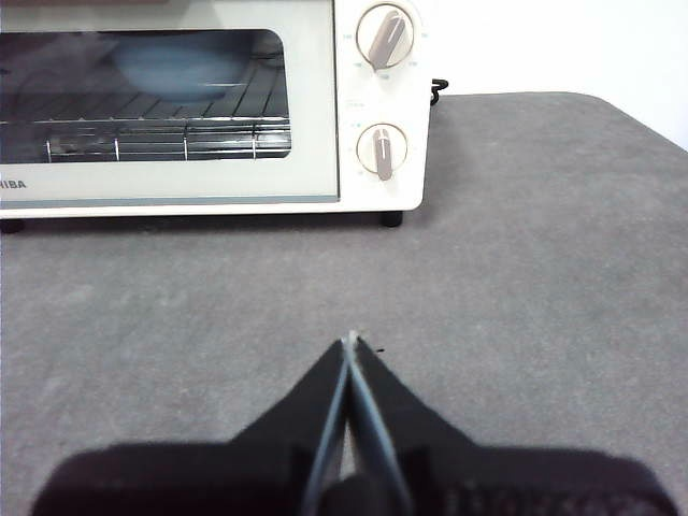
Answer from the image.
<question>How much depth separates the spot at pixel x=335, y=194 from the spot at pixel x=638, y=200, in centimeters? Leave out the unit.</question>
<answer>7.3</answer>
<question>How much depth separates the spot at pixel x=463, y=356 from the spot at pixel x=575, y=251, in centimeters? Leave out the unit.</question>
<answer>9.2</answer>
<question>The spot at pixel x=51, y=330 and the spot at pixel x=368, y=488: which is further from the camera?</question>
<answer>spot at pixel x=51, y=330</answer>
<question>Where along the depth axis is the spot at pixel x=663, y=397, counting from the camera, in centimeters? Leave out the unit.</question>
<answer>25.9</answer>
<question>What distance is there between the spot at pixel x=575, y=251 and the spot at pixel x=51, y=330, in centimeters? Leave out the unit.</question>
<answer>37.0</answer>
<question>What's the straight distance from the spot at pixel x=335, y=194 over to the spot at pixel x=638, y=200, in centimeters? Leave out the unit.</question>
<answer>28.2</answer>
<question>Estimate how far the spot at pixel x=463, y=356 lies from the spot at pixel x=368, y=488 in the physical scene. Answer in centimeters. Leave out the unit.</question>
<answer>19.8</answer>
